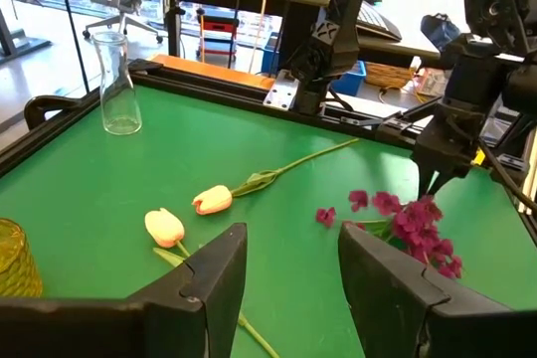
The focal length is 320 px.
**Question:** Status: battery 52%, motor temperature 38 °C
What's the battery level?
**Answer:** 52%

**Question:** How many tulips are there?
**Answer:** Two tulips

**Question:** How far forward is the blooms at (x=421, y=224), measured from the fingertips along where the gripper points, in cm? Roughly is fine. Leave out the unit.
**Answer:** 23

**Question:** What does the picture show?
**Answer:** It shows a green tabletop with pale tulips, magenta flowers, a clear glass bottle and a yellow textured glass, with black robot arms and grippers around it.

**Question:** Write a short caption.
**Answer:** Robot grippers hover over a green table scattered with artificial-looking flowers.

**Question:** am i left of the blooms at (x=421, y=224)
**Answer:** Yep.

